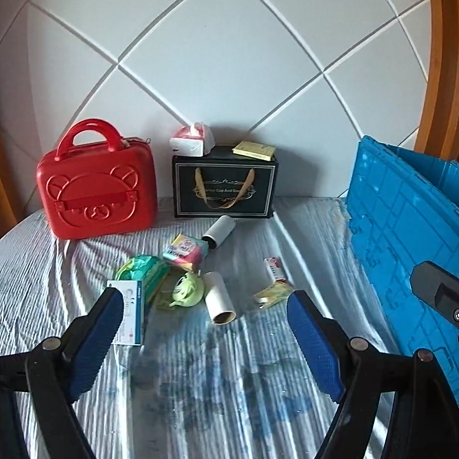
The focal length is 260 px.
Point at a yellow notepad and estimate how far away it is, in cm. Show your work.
Position in the image: (254, 149)
Opposite edges: (234, 146), (274, 154)
Span in the image = √((274 − 234)² + (154 − 146)²) = 41 px
Real span ≈ 10.9 cm
Distance = focal length × real span ÷ span in the image = 260 × 10.9 ÷ 41 = 69.1 cm
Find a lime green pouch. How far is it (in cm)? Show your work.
Position in the image: (183, 290)
Opposite edges: (187, 307), (188, 272)
Span in the image = √((188 − 187)² + (307 − 272)²) = 35 px
Real span ≈ 6.6 cm
Distance = focal length × real span ÷ span in the image = 260 × 6.6 ÷ 35 = 49.0 cm
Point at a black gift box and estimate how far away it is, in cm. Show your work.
Position in the image: (225, 190)
Opposite edges: (172, 181), (275, 182)
Span in the image = √((275 − 172)² + (182 − 181)²) = 103 px
Real span ≈ 27.6 cm
Distance = focal length × real span ÷ span in the image = 260 × 27.6 ÷ 103 = 69.7 cm
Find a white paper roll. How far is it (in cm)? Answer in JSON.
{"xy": [220, 303], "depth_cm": 45.2}
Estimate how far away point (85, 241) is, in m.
0.642
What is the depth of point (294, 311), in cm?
10.7
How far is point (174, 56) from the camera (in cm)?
58.8
